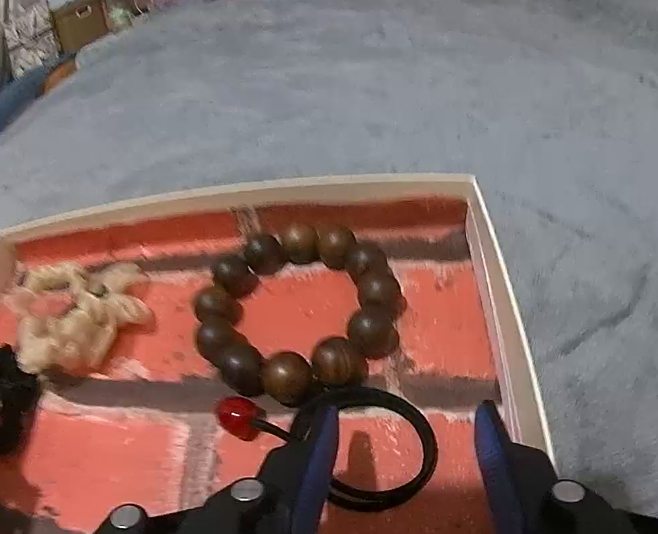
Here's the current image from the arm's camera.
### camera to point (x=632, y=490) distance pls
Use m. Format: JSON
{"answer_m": 0.10}

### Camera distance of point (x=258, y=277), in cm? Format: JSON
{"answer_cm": 21}

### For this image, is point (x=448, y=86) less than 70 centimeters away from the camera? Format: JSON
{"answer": true}

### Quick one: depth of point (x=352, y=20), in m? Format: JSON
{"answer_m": 0.60}

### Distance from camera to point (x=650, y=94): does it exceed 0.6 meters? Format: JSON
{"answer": false}

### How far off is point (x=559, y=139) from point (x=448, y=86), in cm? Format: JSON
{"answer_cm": 13}

